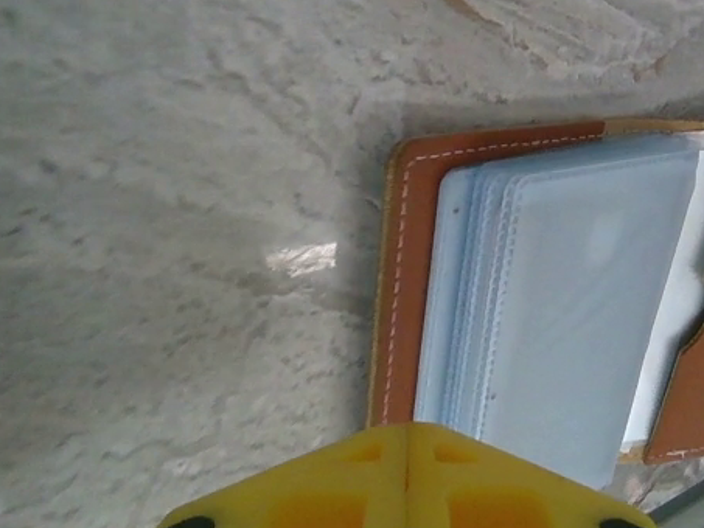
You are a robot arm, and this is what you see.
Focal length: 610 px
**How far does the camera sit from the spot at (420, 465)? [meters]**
0.077

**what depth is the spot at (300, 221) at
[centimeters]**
10.2

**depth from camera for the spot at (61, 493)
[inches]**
4.0

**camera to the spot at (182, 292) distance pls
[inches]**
3.8

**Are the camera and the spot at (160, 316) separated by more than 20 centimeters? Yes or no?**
No

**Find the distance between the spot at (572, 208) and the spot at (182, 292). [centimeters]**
7.0

